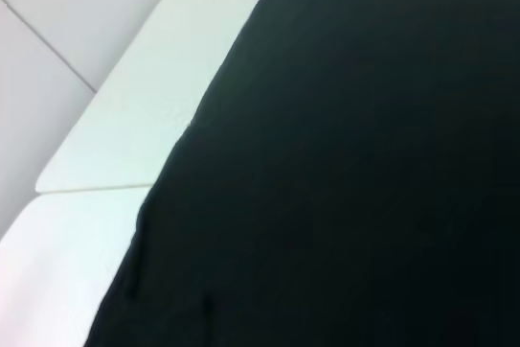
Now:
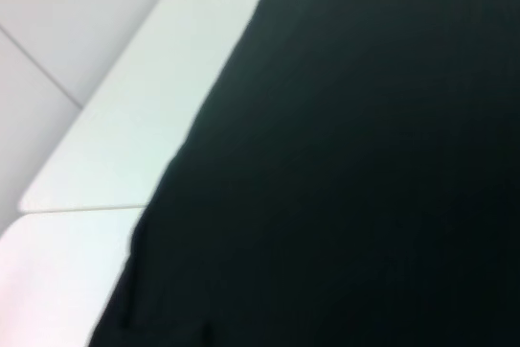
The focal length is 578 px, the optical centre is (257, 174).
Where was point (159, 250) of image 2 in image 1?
[165, 227]
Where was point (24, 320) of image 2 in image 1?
[38, 294]
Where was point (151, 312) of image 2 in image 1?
[156, 284]
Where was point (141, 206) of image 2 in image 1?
[149, 185]
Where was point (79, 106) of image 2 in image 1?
[93, 90]
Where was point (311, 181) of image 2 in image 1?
[311, 159]
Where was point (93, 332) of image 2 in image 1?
[102, 304]
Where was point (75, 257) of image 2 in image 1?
[86, 234]
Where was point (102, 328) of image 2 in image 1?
[111, 300]
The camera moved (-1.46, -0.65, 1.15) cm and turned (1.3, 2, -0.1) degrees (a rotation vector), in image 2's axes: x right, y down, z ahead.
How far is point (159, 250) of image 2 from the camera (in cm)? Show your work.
Match in image 1: (165, 227)
Lens distortion: small
With the camera's turn undone = (165, 227) rotated by (-1.3, -2, 0.1) degrees = (144, 240)
Shift in x = 144 - 159 = -15 px
Pixels from centre = 144 - 257 = -113 px
Depth = (focal length × move right - pixels from centre × move ahead) / shift = (578 × (-1.46) - (-113) × 1.15) / (-15) = (-843.88 - (-129.95)) / (-15) = -713.93 / (-15) = 47.6 cm
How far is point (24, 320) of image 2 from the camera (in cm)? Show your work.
Match in image 1: (38, 294)
Lens distortion: small
With the camera's turn undone = (38, 294) rotated by (-1.3, -2, 0.1) degrees = (13, 309)
Shift in x = 13 - 24 = -11 px
Pixels from centre = 13 - 257 = -244 px
Depth = (focal length × move right - pixels from centre × move ahead) / shift = (578 × (-1.46) - (-244) × 1.15) / (-11) = (-843.88 - (-280.6)) / (-11) = -563.28 / (-11) = 51.2 cm
